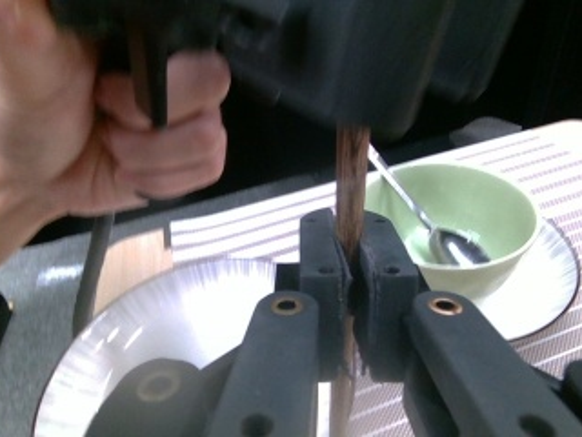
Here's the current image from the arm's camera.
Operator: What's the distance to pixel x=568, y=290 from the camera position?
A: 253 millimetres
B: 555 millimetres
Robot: A
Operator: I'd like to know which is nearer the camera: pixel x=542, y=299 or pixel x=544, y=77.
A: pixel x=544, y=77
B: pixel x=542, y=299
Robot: B
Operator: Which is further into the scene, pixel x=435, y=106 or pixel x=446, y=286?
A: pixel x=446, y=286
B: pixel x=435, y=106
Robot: B
